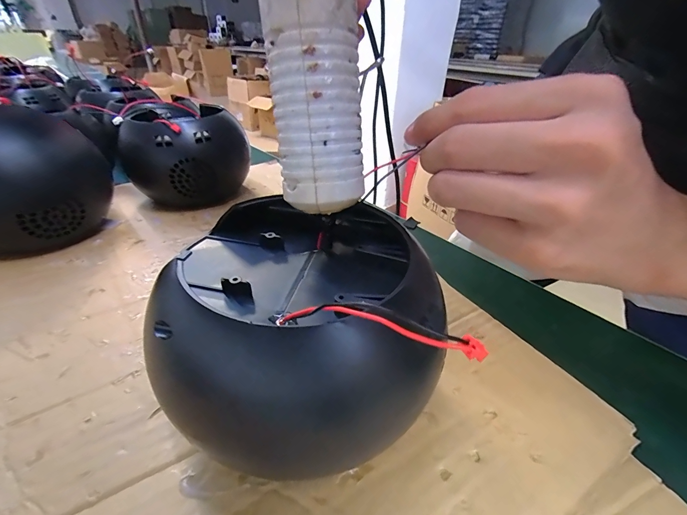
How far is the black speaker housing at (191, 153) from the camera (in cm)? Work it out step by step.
Edges: (117, 153), (249, 153)
Physical size ≈ 14.6 cm
Size in the image = 249 − 117 = 132 px
Focal length ≈ 330 px
Depth = focal length × physical size / size in the image = 330 × 14.6 / 132 = 36.5 cm
